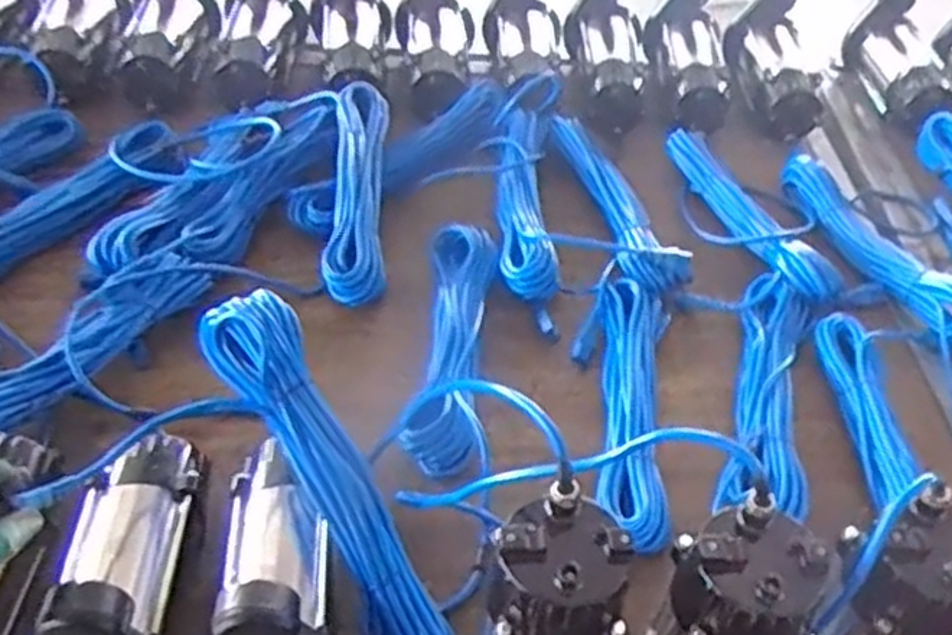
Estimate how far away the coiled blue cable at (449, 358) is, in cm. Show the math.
Endpoints: (454, 222), (441, 482)
Actual size ≈ 27.6 cm
Apparent size = sqrt((454 - 441)^2 + (482 - 222)^2) = 260 px
Focal length ≈ 940 px
Depth = focal length * actual size / apparent size = 940 * 27.6 / 260 = 99.8 cm
